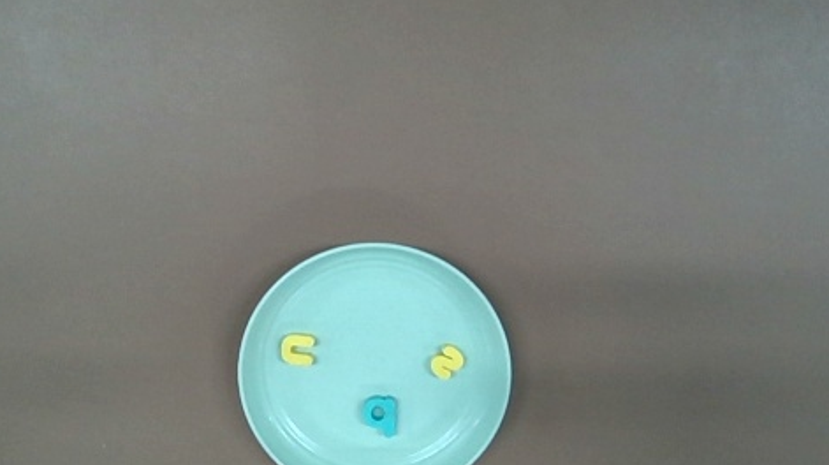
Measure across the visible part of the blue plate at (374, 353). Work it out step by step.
True size ≈ 19.9 cm
Opposite edges: (238, 372), (511, 372)
Size in the image = 511 − 238 = 273 px
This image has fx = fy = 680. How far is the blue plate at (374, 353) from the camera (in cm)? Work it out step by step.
Distance = focal length × true size ÷ size in the image = 680 × 19.9 ÷ 273 = 49.6 cm
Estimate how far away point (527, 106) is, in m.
0.48
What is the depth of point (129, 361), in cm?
52.5
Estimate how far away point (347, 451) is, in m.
0.53
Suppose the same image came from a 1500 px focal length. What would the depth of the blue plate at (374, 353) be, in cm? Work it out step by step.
Distance = focal length × true size ÷ size in the image = 1500 × 19.9 ÷ 273 = 109.3 cm
